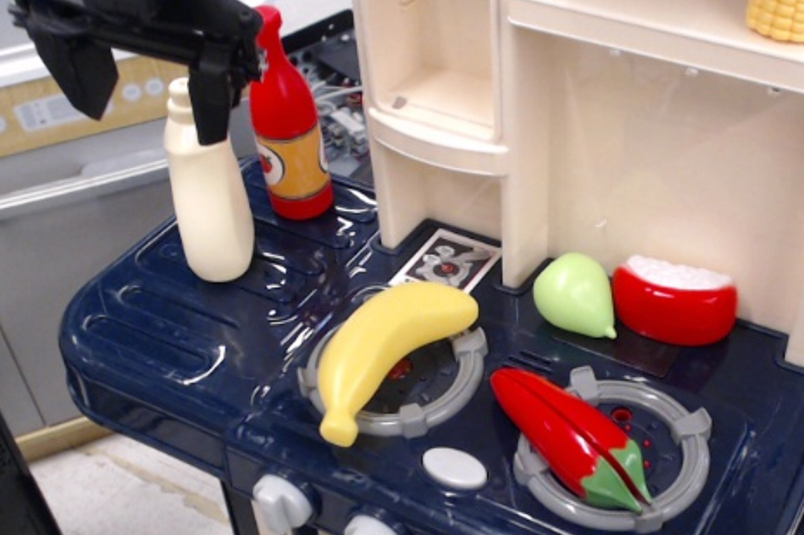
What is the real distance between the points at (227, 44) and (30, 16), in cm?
8.1
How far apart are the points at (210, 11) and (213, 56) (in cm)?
1.7
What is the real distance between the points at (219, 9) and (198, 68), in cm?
2.5
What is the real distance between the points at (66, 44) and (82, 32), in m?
0.009
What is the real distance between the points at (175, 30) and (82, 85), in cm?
6.3
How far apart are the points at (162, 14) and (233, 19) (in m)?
0.026
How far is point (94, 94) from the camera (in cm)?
45.4
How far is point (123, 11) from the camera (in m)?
0.399
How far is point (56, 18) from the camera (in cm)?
41.4
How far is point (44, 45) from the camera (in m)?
0.420
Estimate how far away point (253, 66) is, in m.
0.423
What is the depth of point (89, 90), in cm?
44.8
